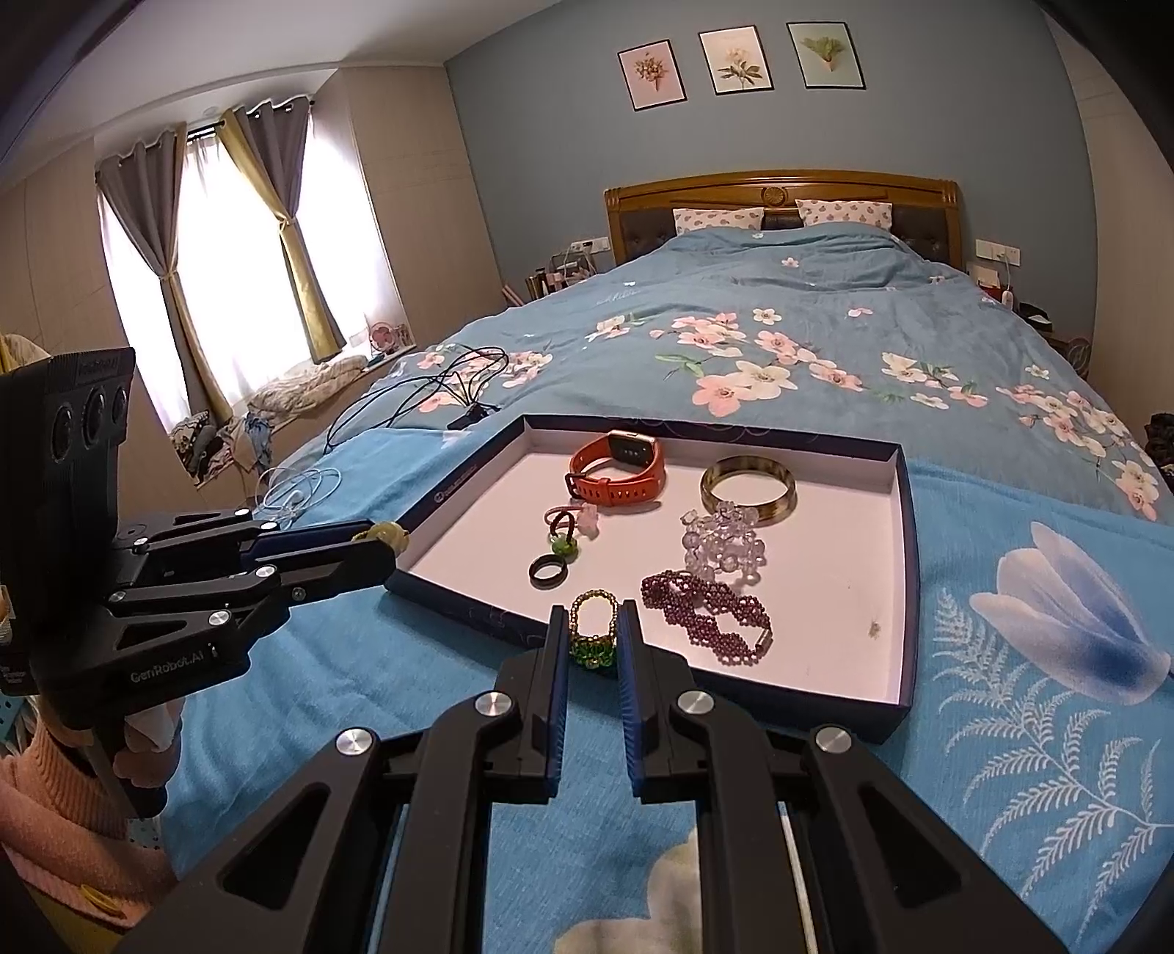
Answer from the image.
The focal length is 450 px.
Compared with the orange watch, which side is the box seen at (837, 588) on in the image, left or right?
[A] left
[B] right
B
The box seen at (837, 588) is where the orange watch needs to go. Does it have to move closer to the camera or farther from the camera?
[A] closer
[B] farther
A
Does the orange watch measure more than 0.11 m in width?
[A] No
[B] Yes
A
